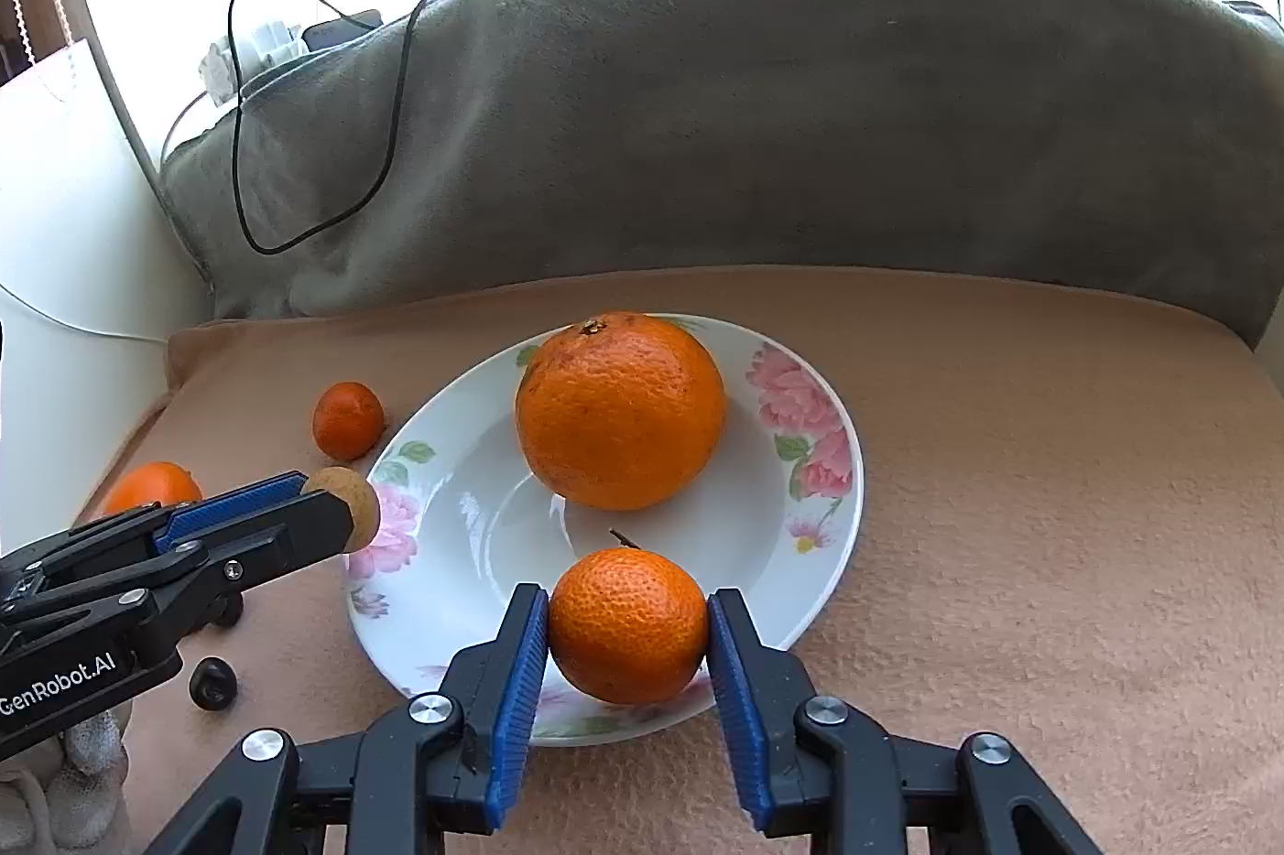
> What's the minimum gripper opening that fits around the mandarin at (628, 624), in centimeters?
Maybe 3.4 centimeters.
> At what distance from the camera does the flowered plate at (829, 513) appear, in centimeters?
Approximately 15.3 centimeters.
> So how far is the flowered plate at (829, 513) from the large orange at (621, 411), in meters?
Around 0.067 meters, point to point.
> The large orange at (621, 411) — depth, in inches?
6.5 inches, roughly.
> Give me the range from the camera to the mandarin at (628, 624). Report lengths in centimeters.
10.6 centimeters, roughly.
